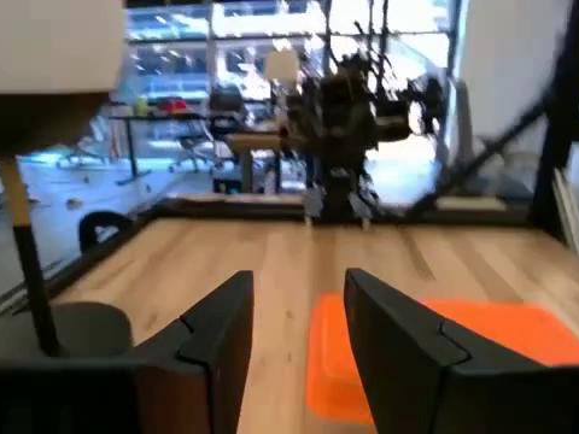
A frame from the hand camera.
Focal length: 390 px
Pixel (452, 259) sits 601 millimeters from the camera.
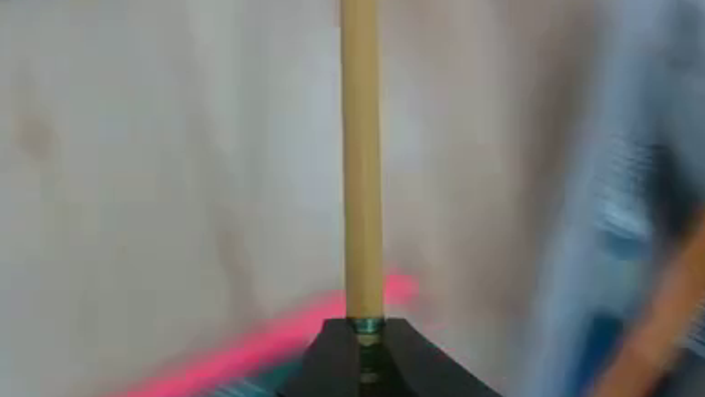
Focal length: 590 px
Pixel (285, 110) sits 172 millimeters from the camera.
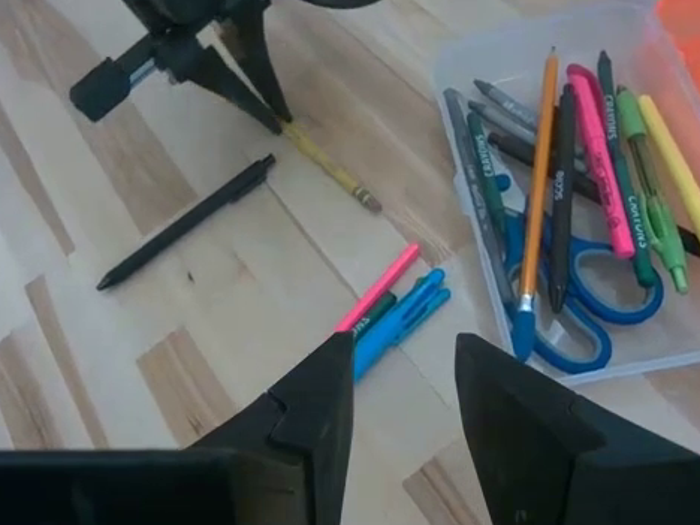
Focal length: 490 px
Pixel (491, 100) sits 315 millimeters from the camera.
